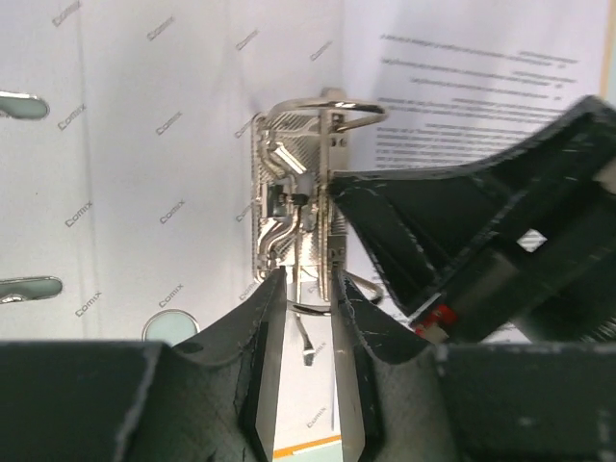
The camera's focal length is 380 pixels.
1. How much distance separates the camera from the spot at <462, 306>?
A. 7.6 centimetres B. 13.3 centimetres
B
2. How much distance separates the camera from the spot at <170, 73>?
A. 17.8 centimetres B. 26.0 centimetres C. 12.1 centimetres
A
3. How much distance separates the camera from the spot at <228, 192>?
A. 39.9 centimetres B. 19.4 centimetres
B
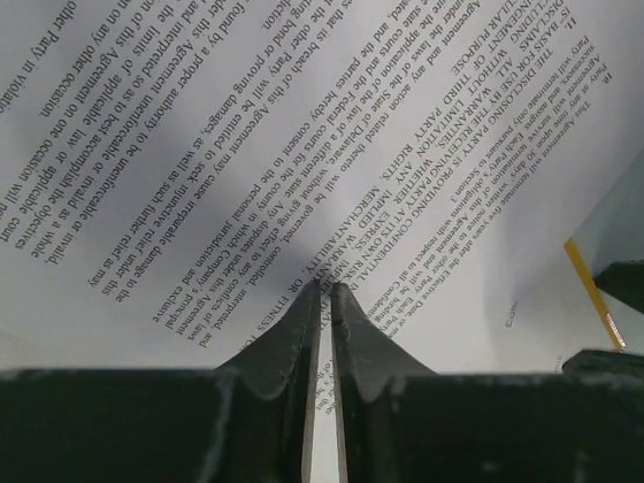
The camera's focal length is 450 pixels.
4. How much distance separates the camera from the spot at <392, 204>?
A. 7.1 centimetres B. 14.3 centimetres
B
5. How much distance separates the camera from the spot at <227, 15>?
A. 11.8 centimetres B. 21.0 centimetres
A
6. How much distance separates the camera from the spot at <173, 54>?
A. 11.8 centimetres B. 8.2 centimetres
A
